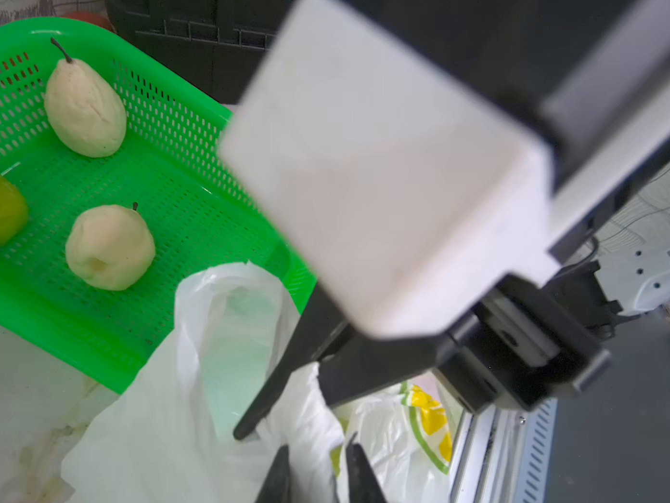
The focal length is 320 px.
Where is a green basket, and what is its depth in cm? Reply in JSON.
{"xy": [165, 200], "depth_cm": 38.7}
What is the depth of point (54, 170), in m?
0.356
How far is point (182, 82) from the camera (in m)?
0.344
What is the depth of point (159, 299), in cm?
34.3
